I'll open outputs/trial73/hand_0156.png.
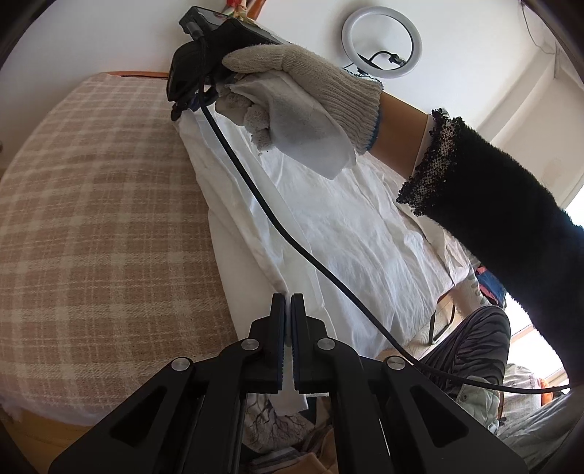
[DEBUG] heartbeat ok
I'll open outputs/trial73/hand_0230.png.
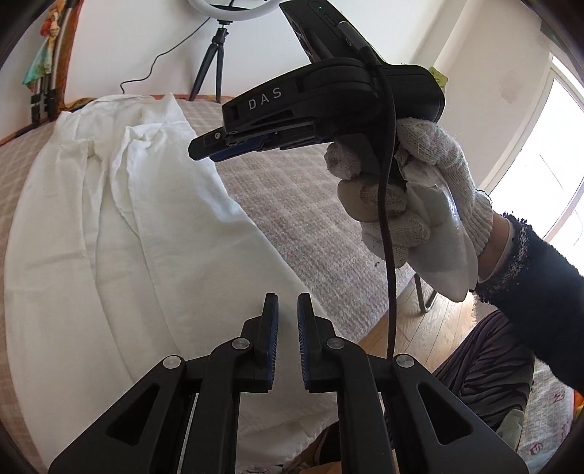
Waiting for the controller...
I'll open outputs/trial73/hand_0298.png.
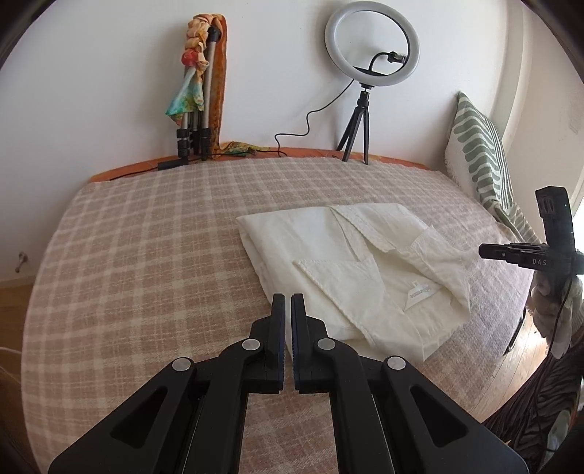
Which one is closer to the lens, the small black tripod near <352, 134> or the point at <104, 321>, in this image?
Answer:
The point at <104, 321>.
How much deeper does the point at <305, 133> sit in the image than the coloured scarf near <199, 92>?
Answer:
~22.2 cm.
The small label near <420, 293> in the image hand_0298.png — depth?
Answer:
~20.9 cm.
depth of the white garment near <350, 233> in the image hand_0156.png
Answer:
~28.6 cm.
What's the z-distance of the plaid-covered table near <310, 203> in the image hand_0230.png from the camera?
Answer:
~26.9 cm.
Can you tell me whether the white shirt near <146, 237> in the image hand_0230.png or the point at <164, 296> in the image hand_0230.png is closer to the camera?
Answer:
The point at <164, 296> in the image hand_0230.png.
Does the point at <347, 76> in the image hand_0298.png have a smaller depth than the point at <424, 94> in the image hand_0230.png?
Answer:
No.
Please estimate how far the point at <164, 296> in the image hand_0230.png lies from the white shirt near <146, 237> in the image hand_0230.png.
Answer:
~5.7 cm.
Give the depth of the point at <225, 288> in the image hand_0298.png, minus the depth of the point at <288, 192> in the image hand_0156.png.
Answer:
-5.2 cm.
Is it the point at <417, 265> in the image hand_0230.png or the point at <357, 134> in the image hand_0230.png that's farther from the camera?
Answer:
The point at <417, 265> in the image hand_0230.png.
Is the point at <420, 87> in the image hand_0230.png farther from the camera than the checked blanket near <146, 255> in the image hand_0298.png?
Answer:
No.
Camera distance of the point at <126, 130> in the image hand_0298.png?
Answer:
~35.8 cm.
